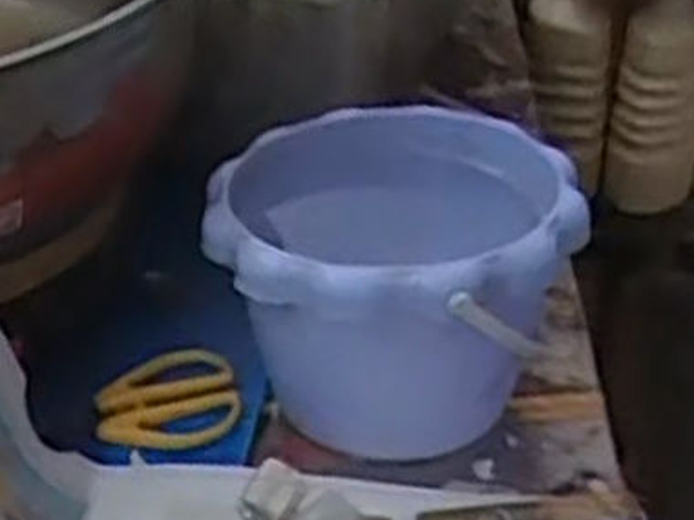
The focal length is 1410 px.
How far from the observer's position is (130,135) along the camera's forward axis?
2.027ft

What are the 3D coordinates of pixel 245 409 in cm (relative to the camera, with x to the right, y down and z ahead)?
(-4.7, 6.9, 65.5)

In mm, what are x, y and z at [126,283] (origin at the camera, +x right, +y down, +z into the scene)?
(-112, 12, 718)

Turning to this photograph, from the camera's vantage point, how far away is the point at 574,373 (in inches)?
26.66

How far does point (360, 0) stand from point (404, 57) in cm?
16.3

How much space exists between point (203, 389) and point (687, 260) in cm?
72.4

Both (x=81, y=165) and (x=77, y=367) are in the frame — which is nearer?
(x=81, y=165)

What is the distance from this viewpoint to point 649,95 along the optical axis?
135.7cm

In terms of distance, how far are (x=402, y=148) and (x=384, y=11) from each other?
16.0cm

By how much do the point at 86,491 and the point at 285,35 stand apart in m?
0.290

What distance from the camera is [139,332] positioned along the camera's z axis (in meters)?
0.717

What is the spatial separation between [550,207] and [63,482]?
0.230 meters

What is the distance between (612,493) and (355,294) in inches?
5.96

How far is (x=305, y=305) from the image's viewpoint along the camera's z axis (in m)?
0.554

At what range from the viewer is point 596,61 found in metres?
1.361

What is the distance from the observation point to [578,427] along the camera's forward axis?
2.128ft

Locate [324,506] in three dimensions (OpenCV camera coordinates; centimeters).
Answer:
(-1.0, 10.3, 59.5)

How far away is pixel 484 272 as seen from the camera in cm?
53.9

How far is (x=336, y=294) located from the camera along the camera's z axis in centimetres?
54.2

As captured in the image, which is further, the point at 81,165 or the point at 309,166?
the point at 309,166

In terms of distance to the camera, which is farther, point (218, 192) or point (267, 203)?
point (267, 203)
